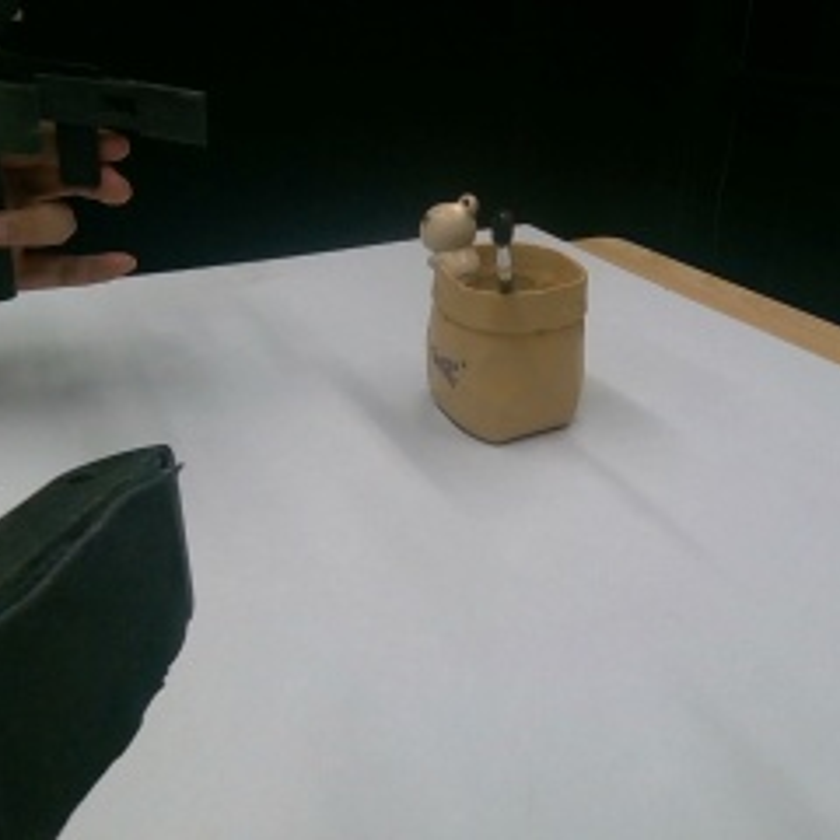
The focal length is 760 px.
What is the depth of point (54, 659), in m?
0.063
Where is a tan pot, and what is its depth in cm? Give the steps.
Position in the image: (502, 334)
Edges: (428, 339), (581, 346)
Span in the image = √((581 - 428)² + (346 - 339)²) = 153 px
Physical span ≈ 7.4 cm
Depth = focal length × physical span / span in the image = 760 × 7.4 / 153 = 36.8 cm
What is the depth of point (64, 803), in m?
0.064
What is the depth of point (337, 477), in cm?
33.8
